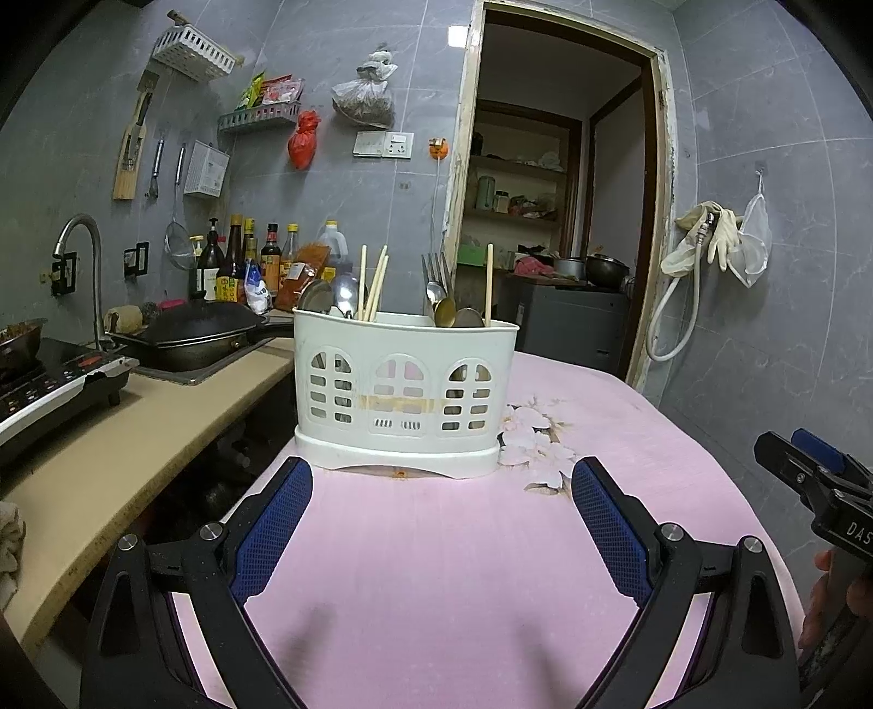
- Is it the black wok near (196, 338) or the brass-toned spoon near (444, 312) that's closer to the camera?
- I'd say the brass-toned spoon.
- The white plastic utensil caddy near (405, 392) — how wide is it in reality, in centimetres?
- 17 cm
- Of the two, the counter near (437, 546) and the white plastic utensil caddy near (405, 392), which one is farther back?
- The white plastic utensil caddy is further away.
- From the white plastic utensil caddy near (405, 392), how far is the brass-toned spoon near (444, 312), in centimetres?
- Roughly 8 cm.
